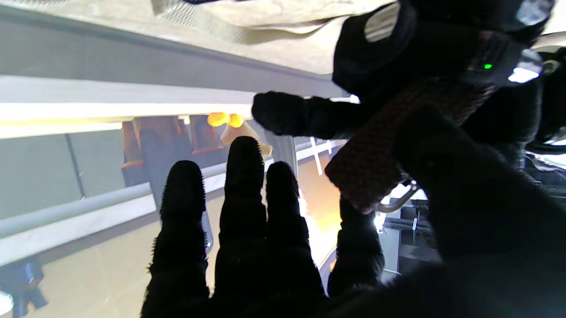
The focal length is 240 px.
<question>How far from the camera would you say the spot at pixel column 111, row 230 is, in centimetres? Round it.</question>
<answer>32 cm</answer>
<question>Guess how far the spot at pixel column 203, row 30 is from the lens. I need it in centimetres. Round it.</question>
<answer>37 cm</answer>
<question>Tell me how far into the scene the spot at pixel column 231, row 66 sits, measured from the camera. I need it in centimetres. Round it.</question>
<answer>55 cm</answer>
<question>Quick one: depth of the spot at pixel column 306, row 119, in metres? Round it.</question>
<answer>0.12 m</answer>
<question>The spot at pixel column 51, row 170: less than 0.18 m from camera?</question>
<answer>no</answer>
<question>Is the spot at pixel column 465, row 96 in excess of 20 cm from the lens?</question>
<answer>no</answer>
